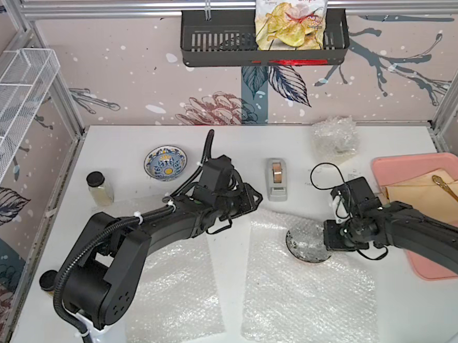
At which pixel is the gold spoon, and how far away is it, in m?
(435, 178), 1.084 m
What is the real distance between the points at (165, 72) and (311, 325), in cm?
78.8
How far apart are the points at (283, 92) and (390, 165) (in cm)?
39.0
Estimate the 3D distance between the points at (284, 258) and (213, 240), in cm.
18.4
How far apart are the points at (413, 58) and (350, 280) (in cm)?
65.2
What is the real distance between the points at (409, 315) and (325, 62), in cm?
61.4
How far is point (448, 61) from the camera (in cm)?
108.8
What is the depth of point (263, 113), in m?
1.243
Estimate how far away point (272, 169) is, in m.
1.050
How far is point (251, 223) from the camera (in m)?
0.997
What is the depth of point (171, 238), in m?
0.617
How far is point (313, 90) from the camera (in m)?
1.183
